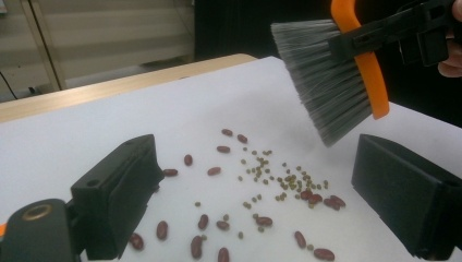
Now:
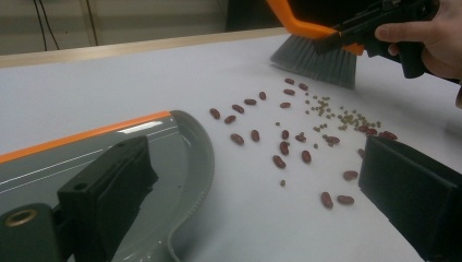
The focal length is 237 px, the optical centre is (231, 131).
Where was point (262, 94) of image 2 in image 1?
[187, 158]
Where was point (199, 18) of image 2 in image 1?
[167, 40]
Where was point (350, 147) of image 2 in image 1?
[285, 230]
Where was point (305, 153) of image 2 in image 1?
[222, 253]
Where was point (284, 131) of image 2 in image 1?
[203, 216]
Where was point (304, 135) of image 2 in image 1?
[228, 220]
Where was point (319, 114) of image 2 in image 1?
[255, 178]
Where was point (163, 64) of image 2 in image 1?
[75, 126]
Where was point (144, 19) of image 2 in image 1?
[107, 46]
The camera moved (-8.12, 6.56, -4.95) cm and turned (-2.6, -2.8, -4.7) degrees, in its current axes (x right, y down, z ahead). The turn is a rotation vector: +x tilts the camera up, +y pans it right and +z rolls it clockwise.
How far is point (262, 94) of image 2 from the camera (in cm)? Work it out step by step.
In image 1: (187, 158)
Lens distortion: small
With the camera's turn undone = (187, 158) rotated by (2.6, 2.8, 4.7) degrees = (197, 144)
Shift in x = 197 - 262 = -65 px
Pixels from centre = 197 - 231 = -34 px
Depth = (focal length · move right - pixels from centre · move ahead) / shift = (237 · (-8.12) - (-34) · (-4.95)) / (-65) = (-1924.44 - 168.3) / (-65) = -2092.74 / (-65) = 32.2 cm
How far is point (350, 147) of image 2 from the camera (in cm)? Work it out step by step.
In image 1: (285, 230)
Lens distortion: small
With the camera's turn undone = (285, 230) rotated by (2.6, 2.8, 4.7) degrees = (288, 223)
Shift in y = 223 - 147 = 76 px
Pixels from centre = 223 - 131 = 92 px
Depth = (focal length · move down - pixels from centre · move ahead) / shift = (237 · 6.56 - 92 · (-4.95)) / 76 = (1554.72 - (-455.4)) / 76 = 2010.12 / 76 = 26.4 cm
